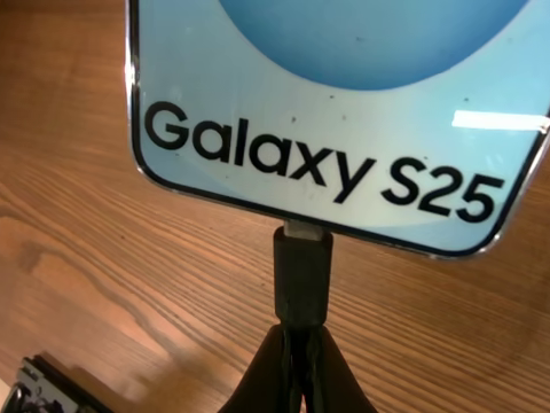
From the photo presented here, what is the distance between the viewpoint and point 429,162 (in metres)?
0.059

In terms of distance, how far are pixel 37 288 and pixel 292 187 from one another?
0.571 meters

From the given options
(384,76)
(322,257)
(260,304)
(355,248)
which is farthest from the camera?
(260,304)

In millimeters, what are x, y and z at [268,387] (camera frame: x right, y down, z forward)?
(-1, 31, 63)

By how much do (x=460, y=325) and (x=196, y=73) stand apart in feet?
1.012

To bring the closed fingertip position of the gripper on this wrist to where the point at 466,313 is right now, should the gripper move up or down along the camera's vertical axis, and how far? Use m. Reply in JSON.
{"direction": "down", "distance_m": 0.053}

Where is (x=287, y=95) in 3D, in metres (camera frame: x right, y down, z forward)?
(0.002, -0.018, 0.061)

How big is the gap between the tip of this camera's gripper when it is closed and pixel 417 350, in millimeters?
256

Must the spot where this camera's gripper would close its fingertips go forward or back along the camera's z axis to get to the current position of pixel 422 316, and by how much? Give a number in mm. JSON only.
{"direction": "forward", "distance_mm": 214}

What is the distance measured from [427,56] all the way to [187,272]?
397 millimetres

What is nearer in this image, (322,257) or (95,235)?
(322,257)

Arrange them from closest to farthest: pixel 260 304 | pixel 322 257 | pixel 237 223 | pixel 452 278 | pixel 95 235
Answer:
pixel 322 257 → pixel 452 278 → pixel 260 304 → pixel 237 223 → pixel 95 235

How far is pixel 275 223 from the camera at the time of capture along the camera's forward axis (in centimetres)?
38.4

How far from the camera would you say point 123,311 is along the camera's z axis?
45.1cm

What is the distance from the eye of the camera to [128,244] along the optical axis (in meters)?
0.464

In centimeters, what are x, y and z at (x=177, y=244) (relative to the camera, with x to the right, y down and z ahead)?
(-11.1, 4.4, 43.3)

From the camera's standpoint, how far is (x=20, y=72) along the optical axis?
63.2 centimetres

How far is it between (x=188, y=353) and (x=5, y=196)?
0.406m

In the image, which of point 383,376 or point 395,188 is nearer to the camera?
point 395,188

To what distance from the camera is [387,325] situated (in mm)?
319

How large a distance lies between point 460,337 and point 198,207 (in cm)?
29.3

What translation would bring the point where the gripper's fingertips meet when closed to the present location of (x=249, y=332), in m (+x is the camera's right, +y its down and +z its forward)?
(-0.031, 0.091, 0.281)

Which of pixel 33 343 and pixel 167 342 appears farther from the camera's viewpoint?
pixel 33 343

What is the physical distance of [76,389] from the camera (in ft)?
1.484

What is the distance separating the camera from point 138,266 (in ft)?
1.485

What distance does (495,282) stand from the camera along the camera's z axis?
0.946ft

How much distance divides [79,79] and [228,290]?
401 millimetres
